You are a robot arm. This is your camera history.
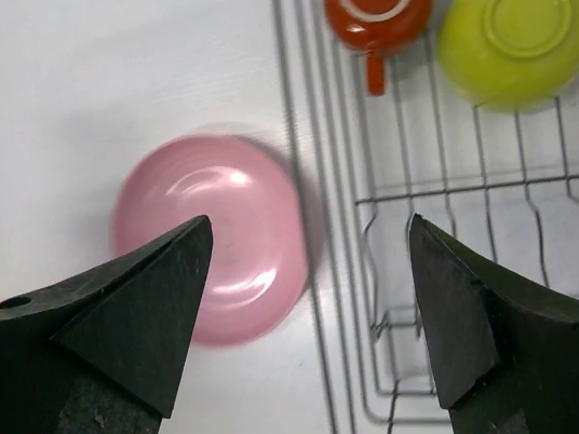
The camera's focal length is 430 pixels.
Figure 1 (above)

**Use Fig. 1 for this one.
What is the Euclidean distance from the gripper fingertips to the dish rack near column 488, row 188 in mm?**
Approximately 257 millimeters.

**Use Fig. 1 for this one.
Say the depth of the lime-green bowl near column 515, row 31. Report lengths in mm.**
It's 281 millimeters away.

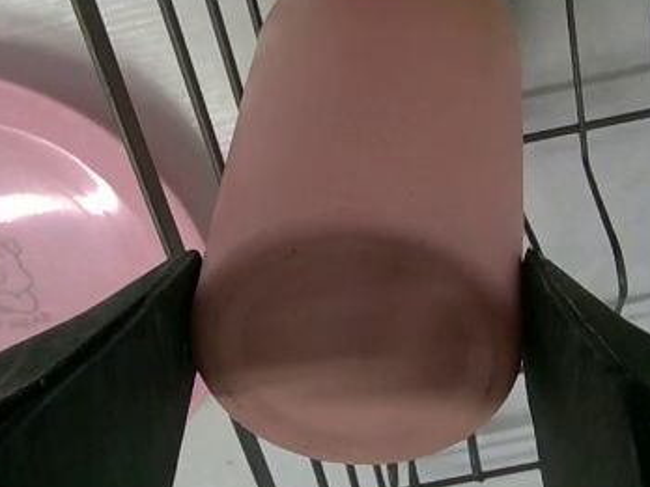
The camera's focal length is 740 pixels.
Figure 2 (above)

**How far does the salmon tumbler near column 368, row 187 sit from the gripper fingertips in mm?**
About 28 millimeters from the salmon tumbler near column 368, row 187.

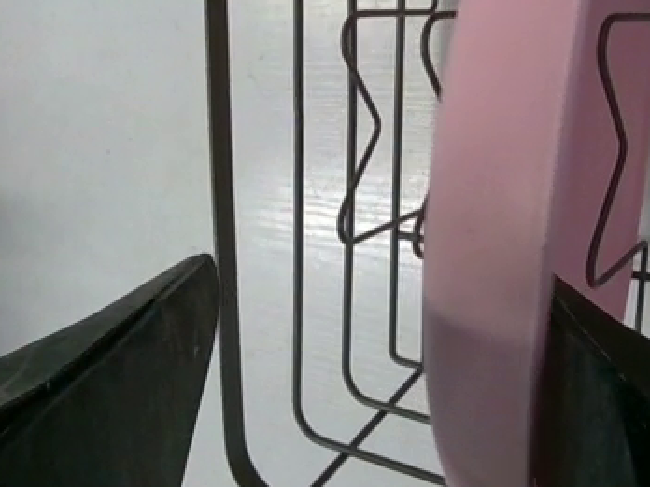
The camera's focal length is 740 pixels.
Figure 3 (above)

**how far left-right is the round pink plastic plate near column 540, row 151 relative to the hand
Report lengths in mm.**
Best guess: 27 millimeters right.

